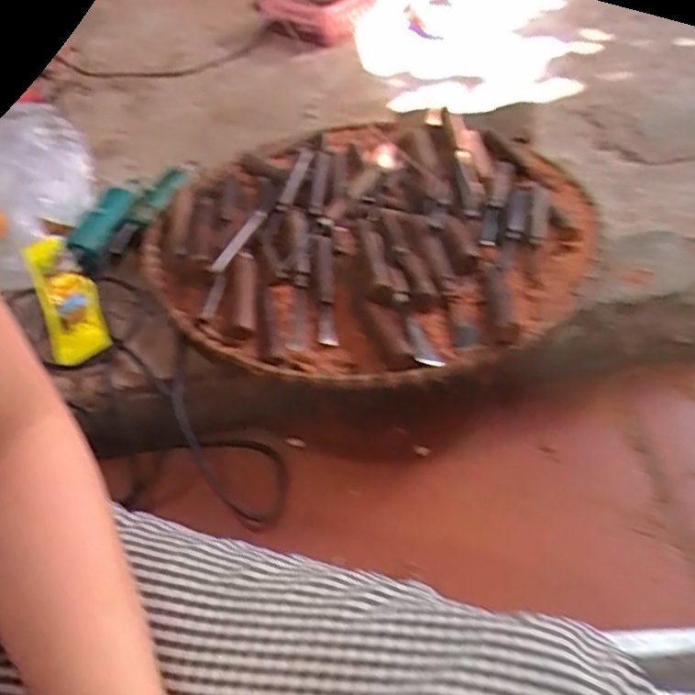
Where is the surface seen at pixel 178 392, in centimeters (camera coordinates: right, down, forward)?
(-16.6, 4.5, 63.1)

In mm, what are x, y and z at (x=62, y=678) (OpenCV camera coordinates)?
(-136, 159, 308)

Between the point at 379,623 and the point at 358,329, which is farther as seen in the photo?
the point at 358,329

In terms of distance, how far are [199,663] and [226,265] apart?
1.413 feet

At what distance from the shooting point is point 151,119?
3.723 ft

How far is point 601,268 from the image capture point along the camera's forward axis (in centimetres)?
67.3

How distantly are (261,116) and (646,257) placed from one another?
691 millimetres

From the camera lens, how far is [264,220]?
730 mm

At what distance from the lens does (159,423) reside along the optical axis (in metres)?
0.646

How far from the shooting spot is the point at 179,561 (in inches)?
15.37

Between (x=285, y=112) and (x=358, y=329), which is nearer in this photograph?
(x=358, y=329)

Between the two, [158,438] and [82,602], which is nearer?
[82,602]

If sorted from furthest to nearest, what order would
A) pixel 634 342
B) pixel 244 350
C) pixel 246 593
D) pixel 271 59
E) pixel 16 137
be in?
pixel 271 59 → pixel 16 137 → pixel 634 342 → pixel 244 350 → pixel 246 593

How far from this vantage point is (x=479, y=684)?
1.029 feet

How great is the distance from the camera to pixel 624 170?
3.220 feet

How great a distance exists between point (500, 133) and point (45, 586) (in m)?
0.828

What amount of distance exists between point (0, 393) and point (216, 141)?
831mm

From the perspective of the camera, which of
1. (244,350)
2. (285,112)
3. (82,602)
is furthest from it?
(285,112)

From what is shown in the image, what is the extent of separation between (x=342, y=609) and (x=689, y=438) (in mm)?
467

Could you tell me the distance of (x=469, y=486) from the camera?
2.109 ft

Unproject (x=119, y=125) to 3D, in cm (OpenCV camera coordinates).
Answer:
(-39.9, -39.0, 112.7)

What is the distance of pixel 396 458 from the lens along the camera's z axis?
2.169 ft

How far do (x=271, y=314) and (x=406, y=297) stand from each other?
5.39 inches
